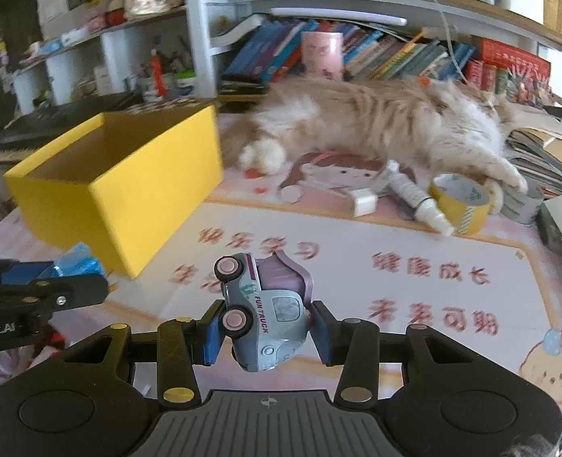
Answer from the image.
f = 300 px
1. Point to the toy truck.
[264, 314]
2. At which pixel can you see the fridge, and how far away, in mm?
Not in frame
